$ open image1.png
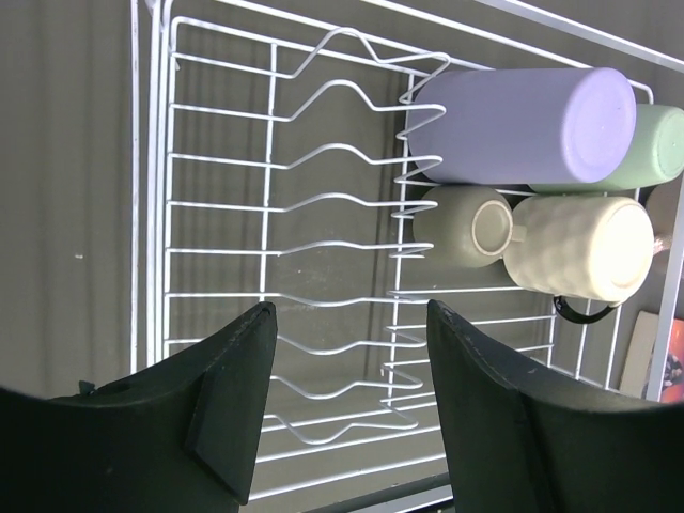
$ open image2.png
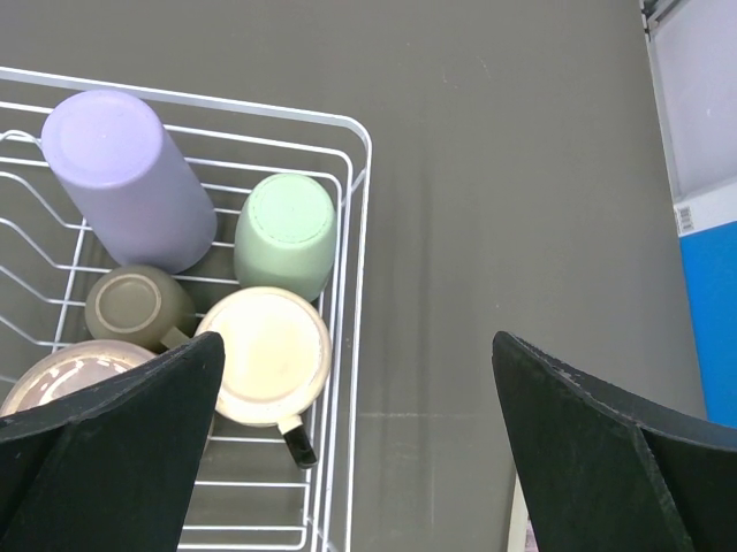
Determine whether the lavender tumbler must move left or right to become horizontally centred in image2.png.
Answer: right
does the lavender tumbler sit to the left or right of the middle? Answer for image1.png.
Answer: right
